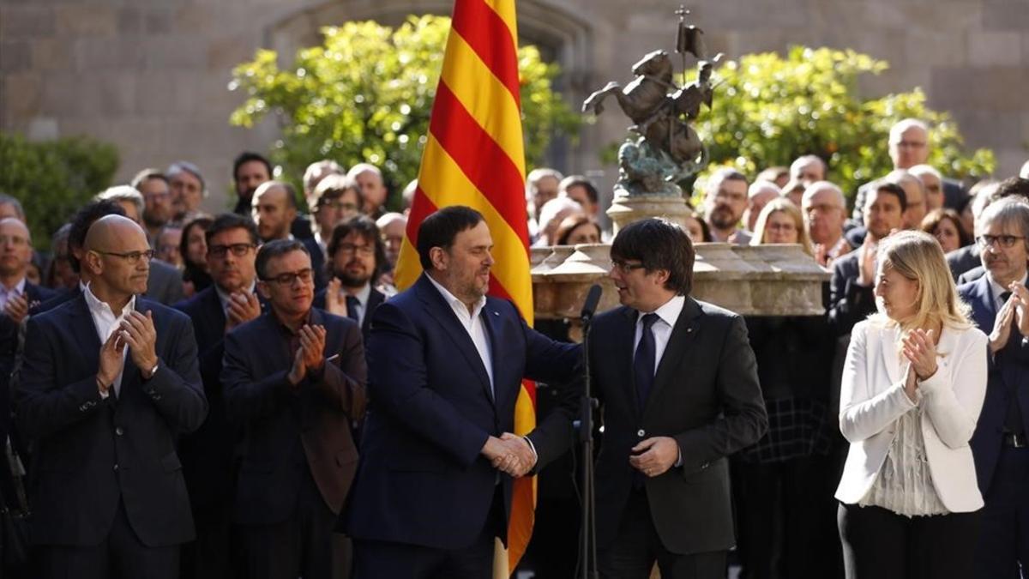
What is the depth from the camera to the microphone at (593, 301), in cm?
782.4
